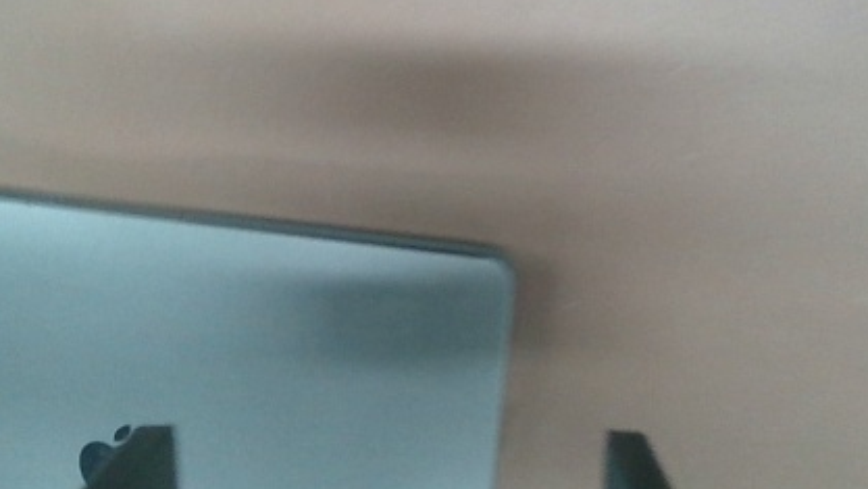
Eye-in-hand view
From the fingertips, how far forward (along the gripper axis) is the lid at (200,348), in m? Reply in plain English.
0.149 m more.

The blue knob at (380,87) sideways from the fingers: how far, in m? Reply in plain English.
I don't see a blue knob.

